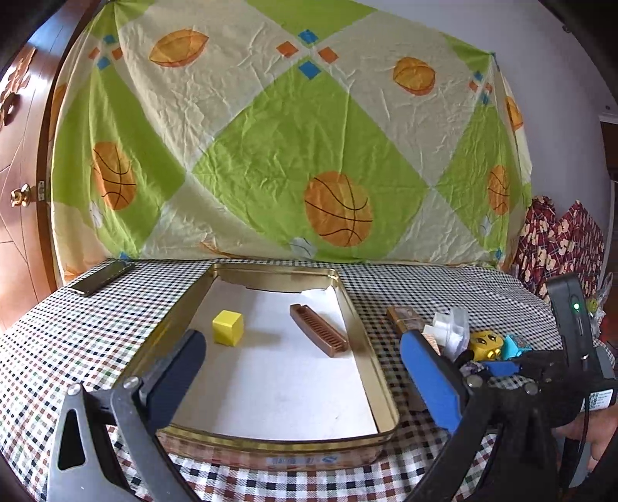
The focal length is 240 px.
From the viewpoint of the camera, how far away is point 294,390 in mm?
191

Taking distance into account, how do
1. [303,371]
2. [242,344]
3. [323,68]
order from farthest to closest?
[323,68], [242,344], [303,371]

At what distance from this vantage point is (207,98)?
1.174 feet

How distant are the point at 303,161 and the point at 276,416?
1.401 ft

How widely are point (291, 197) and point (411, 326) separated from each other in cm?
32.5

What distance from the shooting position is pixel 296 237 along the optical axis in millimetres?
499

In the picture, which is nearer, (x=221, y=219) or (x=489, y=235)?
(x=221, y=219)

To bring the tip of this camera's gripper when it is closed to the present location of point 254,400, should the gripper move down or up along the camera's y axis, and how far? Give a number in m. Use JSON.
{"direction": "down", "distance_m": 0.082}

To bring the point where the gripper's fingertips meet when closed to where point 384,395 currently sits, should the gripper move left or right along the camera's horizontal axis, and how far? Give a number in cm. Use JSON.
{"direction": "right", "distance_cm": 6.0}

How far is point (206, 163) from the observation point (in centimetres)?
41.3

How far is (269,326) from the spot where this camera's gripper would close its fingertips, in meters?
0.17

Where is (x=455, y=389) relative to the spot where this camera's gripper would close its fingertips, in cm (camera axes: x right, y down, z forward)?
(5.3, 0.9, -7.0)

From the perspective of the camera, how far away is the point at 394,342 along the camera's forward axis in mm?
274

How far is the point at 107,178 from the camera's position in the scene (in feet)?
1.19

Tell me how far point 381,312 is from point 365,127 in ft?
1.23

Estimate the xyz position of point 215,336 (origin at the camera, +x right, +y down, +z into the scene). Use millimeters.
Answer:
(-96, 80, 240)

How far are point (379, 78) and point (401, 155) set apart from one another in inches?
7.64

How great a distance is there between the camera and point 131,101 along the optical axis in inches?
12.89

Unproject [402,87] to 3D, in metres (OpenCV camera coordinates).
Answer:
(0.237, -0.417, 0.405)

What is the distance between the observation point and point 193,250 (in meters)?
0.48

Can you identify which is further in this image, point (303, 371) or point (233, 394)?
point (303, 371)

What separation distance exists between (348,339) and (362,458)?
0.16 m

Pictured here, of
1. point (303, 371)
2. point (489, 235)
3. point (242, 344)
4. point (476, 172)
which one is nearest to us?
point (303, 371)

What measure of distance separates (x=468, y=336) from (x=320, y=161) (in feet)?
1.31

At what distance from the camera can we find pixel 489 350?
20.1 cm

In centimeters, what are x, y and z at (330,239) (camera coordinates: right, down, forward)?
(6.0, -5.2, 50.2)
